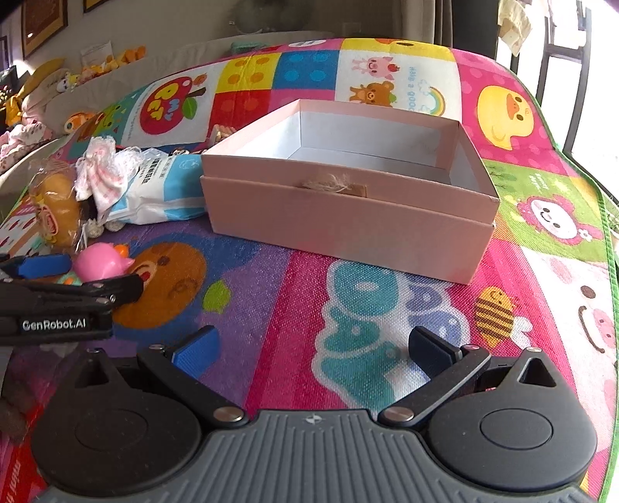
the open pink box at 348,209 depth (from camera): 164 mm
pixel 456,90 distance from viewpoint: 353 mm
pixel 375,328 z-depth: 158 mm
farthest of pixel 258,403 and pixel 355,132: Pixel 355,132
